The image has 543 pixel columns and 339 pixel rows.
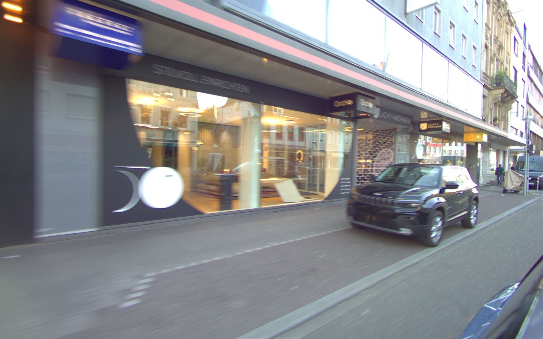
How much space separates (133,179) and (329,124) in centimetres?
732

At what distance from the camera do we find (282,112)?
9597 millimetres

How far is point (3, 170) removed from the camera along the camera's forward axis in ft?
14.3

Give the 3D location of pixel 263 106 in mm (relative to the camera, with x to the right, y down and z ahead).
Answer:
(-133, -1585, 7717)

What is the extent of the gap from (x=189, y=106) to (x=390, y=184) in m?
6.17

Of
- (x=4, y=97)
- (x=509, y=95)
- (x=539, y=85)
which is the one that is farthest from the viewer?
(x=539, y=85)

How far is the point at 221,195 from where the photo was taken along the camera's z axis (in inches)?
296

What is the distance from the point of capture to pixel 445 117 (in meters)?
12.4

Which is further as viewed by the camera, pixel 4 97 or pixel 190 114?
pixel 190 114

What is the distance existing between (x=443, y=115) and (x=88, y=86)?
1321 cm

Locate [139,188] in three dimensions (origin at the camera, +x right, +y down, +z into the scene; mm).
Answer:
(-2560, 422, 5594)

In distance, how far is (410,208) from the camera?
4947 millimetres

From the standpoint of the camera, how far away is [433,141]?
16805mm

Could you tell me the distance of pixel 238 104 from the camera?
8.42 m

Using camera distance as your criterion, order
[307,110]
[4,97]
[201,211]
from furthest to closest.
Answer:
[307,110]
[201,211]
[4,97]

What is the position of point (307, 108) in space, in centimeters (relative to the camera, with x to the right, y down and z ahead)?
(124, -174, 875)

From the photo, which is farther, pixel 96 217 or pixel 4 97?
pixel 96 217

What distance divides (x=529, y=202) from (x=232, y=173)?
12857 millimetres

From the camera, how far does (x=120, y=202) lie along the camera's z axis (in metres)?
5.39

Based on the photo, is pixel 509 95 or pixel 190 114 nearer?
pixel 190 114

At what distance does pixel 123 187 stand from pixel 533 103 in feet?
171

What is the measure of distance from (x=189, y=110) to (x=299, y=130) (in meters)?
7.12

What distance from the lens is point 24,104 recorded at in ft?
14.7
